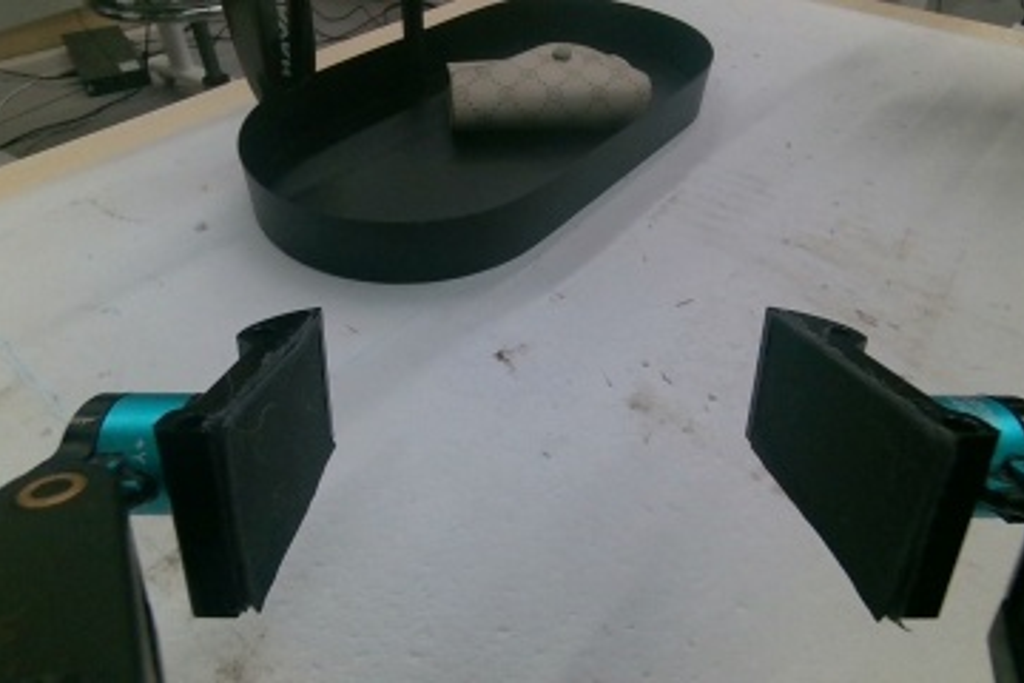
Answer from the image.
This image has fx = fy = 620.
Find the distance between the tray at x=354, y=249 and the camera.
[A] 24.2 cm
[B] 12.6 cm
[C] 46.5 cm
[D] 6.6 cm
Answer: [A]
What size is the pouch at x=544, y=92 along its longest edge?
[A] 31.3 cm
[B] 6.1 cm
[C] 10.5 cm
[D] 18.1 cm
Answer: [C]
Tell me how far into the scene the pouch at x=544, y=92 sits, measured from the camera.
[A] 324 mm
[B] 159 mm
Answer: [A]
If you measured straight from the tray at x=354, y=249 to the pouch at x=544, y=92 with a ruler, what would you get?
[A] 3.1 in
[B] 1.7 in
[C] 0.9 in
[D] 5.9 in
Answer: [D]
